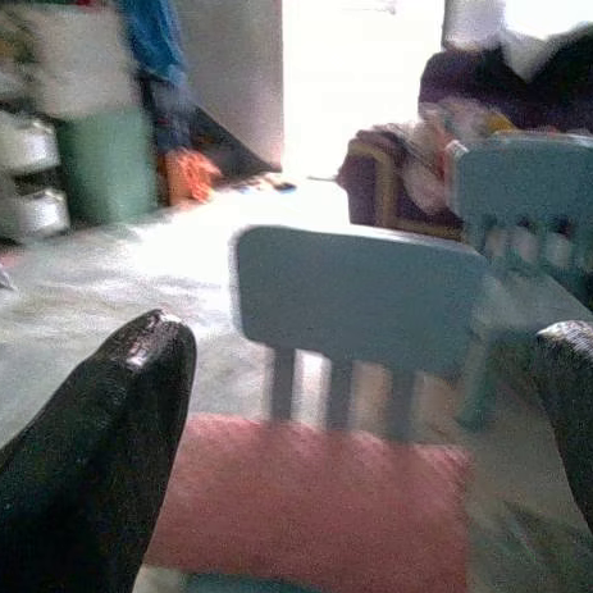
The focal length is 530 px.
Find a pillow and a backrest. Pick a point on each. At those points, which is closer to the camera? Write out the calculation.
Pillow: at (354, 518), depth ≈ 66.2 cm
Backrest: at (109, 423), depth ≈ 6.6 cm
Depths: 6.6 < 66.2
Answer: backrest
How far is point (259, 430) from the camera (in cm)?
79.3
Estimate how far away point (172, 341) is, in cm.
9.2
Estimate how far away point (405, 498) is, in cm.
68.7
